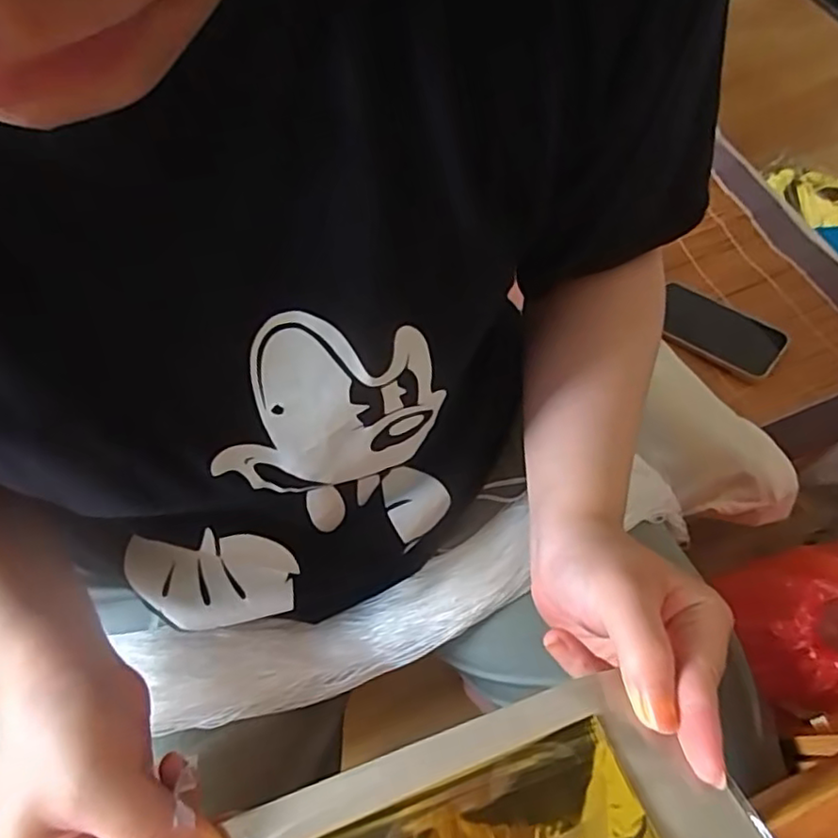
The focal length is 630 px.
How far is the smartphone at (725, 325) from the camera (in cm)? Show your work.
Edge pixels: (665, 304), (781, 357)
Actual size parallel to the image plane: about 14.5 cm
Size in the image = sqrt((781 - 665)^2 + (357 - 304)^2) = 128 px
Depth = focal length * actual size / size in the image = 630 * 14.5 / 128 = 71.4 cm
